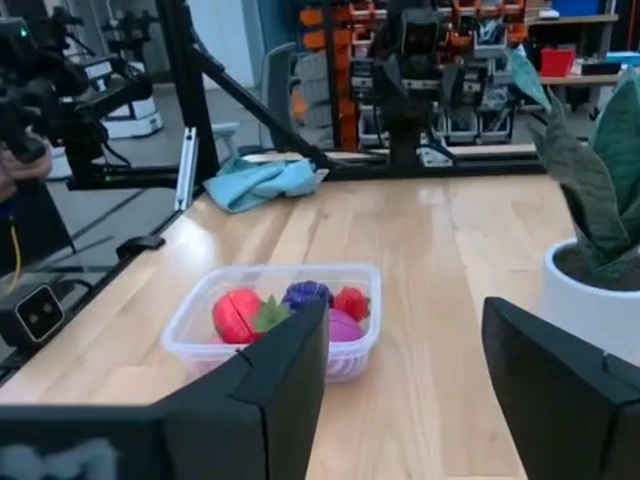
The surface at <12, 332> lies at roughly 422 millimetres from the camera.
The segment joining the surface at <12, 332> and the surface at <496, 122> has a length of 2360 millimetres.
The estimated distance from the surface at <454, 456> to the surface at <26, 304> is 400 millimetres.
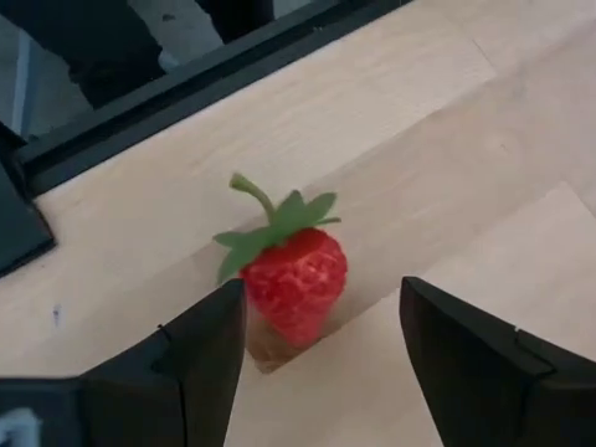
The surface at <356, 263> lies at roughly 140 millimetres from the camera.
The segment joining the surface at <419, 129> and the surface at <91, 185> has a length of 122 millimetres.
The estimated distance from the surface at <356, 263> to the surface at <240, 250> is 46 millimetres.
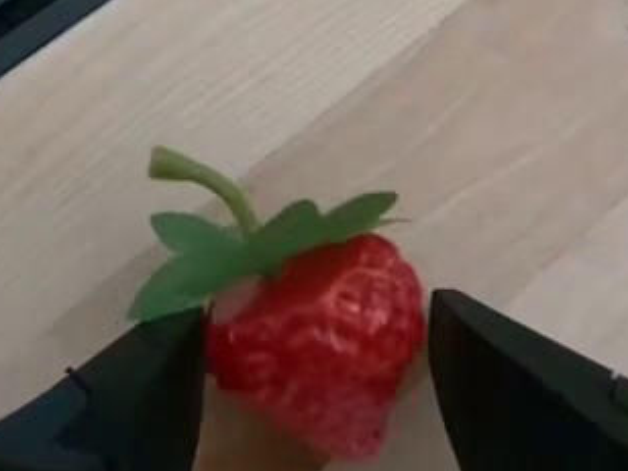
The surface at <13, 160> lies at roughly 117 millimetres from the camera.
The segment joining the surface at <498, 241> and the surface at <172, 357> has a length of 65 millimetres.
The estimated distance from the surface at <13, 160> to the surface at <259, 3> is 56 millimetres.
